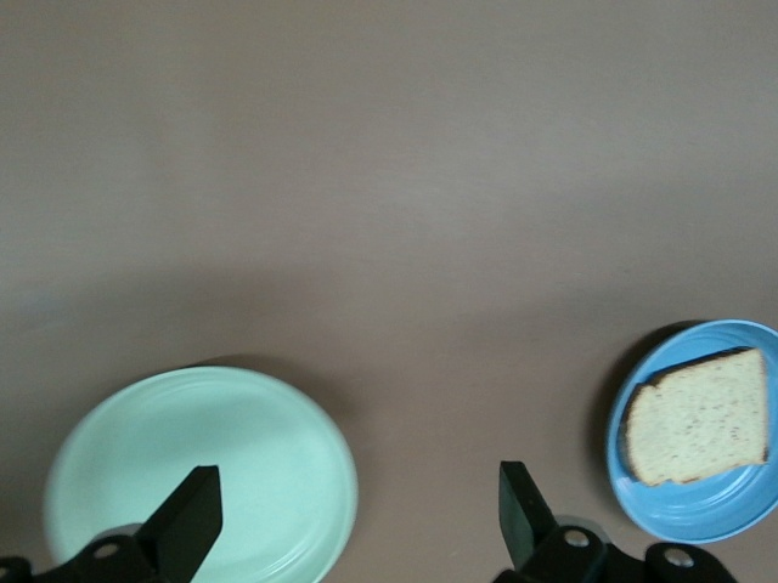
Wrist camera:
side shift to align with the slice located at column 699, row 419 (cm)	right 27.2
lateral move to align with the mint-green plate located at column 243, row 450 (cm)	left 9.8
the mint-green plate located at column 243, row 450 offset from the fingertips along pointing direction (cm)	17.2
the slice located at column 699, row 419 along-axis offset from the jaw tips (cm)	23.0
